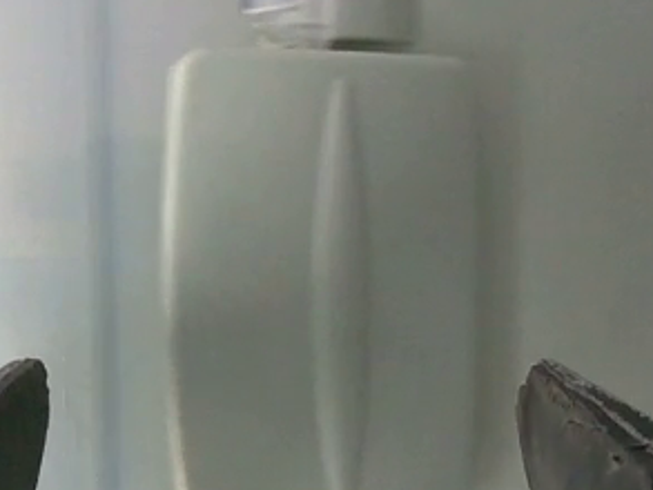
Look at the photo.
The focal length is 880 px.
Between the latch seen at column 324, row 301 and point column 560, row 212, how far is it, in cm? 6.2 cm.
Between point column 478, row 466 and point column 605, row 121, how far is it, in cm? 7.9 cm.
Between point column 195, row 353 and point column 228, row 319, how far is it, in cm? 0.8 cm.
Between point column 384, row 38 and point column 190, row 299, how far is it, in cm? 6.0 cm.
I want to know how far the latch seen at column 324, row 301 is from the camera. Use cm. 15.6 cm.
camera to point column 478, row 466 distance pls
Use cm. 17.6 cm.
Okay, point column 228, row 319 versus point column 560, row 212: which one's closer to the camera? Point column 228, row 319.
